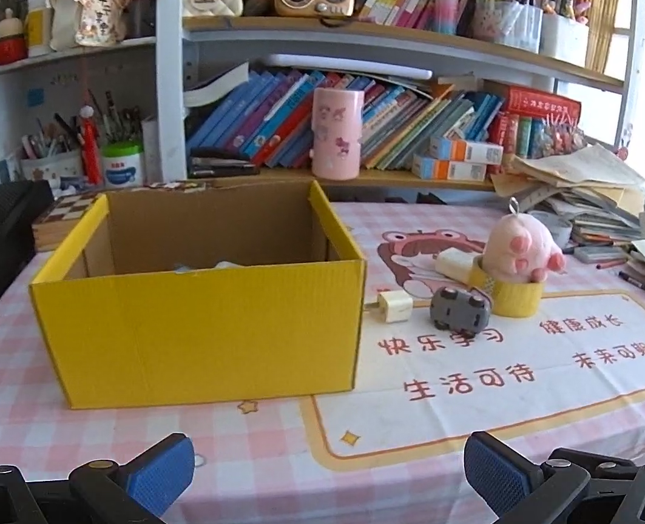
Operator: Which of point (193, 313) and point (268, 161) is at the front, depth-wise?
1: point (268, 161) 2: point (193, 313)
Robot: 2
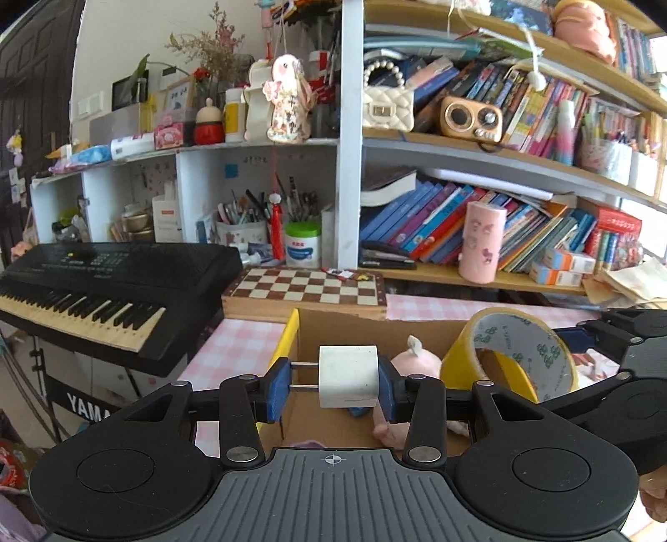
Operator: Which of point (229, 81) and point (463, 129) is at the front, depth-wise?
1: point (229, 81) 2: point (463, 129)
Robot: 2
